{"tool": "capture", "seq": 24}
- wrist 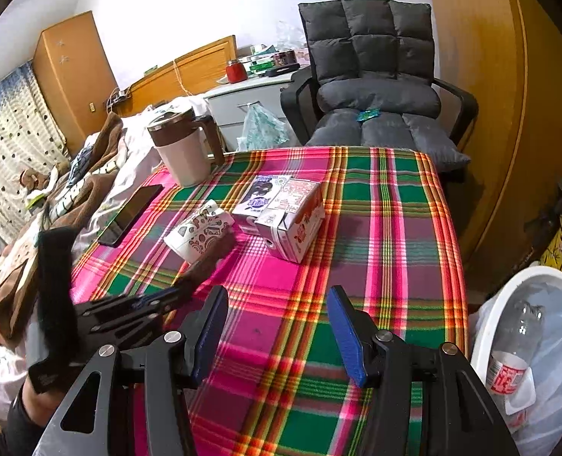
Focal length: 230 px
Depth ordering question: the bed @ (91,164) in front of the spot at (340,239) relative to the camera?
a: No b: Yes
a
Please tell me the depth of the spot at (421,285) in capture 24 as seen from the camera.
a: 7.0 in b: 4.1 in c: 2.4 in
a
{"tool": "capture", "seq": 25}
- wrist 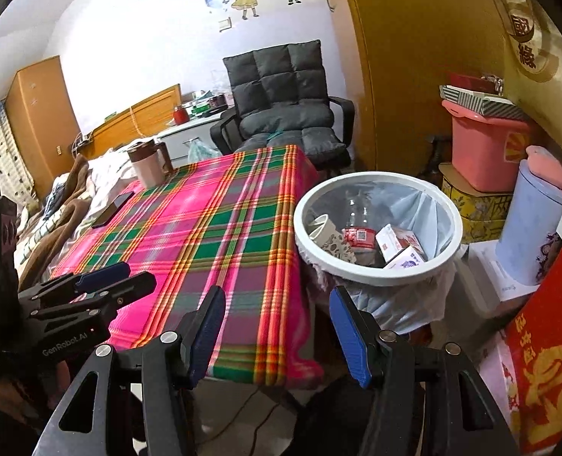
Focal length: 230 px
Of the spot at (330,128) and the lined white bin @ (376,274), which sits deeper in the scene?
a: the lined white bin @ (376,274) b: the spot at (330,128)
b
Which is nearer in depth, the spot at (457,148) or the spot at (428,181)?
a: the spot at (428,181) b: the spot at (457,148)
b
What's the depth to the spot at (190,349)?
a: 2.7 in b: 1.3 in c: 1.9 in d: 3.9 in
a
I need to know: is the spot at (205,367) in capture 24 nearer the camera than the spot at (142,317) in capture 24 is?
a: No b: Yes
b
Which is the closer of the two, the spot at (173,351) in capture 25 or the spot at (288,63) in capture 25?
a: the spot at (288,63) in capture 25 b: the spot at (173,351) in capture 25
b
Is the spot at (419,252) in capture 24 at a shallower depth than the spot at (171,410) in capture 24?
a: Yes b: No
b
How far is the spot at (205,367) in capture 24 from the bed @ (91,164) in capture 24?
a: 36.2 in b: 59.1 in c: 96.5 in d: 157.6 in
b
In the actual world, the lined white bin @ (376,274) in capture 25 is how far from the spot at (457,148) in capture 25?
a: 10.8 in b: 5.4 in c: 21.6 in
c
